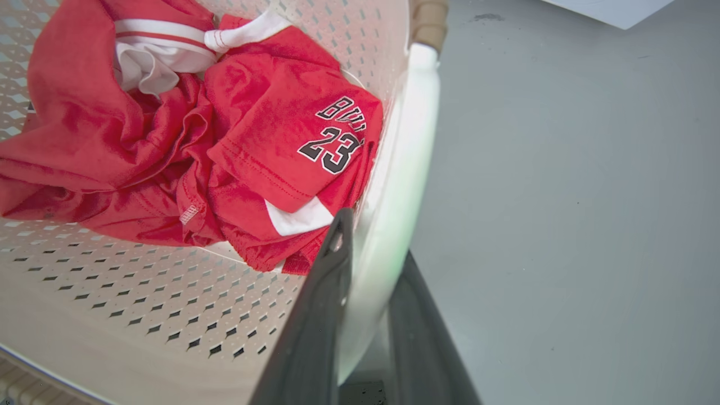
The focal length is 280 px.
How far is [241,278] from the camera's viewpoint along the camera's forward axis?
0.216 meters

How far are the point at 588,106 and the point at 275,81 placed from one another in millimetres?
428

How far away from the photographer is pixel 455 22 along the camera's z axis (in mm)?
393

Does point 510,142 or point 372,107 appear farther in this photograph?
point 510,142

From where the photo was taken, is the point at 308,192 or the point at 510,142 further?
the point at 510,142

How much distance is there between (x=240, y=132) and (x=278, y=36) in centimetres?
8.5

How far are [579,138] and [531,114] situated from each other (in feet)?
0.246

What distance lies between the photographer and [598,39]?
14.90 inches

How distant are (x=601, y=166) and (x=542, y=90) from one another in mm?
135

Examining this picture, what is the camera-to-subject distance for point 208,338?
0.535 ft

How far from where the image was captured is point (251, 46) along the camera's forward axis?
21.8cm

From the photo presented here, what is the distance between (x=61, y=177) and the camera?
0.180 m

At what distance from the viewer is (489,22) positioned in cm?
39.1

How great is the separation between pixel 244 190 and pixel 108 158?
3.45 inches

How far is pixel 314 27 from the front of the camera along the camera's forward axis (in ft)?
0.682

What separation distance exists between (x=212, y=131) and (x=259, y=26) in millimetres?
89

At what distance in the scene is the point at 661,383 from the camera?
0.308 meters

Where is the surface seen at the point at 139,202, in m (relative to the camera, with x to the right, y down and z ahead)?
(-0.173, 0.002, 0.216)

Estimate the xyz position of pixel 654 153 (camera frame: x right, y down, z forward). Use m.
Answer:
(0.418, -0.066, 0.375)

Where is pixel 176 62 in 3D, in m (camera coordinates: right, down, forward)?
(-0.145, -0.109, 0.217)

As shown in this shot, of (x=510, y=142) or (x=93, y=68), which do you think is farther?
(x=510, y=142)
